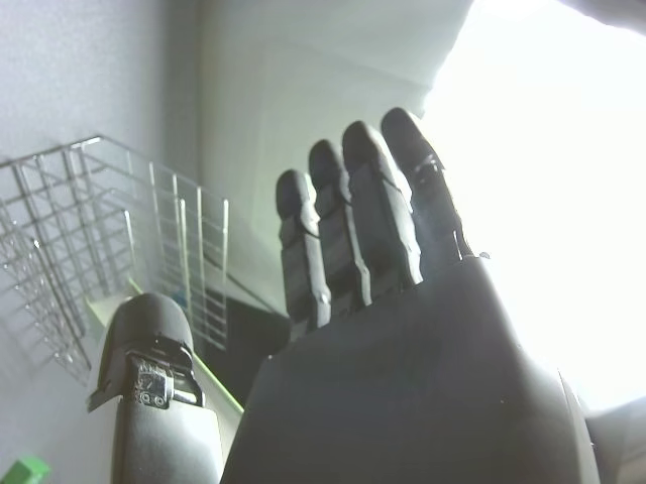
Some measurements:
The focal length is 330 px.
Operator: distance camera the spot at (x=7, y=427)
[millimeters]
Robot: 346 mm
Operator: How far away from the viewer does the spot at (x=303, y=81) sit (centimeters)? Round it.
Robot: 38 cm
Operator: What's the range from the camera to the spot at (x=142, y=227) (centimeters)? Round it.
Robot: 39 cm
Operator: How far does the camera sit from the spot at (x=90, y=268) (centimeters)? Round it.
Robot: 35 cm
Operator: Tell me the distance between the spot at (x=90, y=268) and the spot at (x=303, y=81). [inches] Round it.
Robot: 12 in
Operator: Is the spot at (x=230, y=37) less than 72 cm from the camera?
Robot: Yep
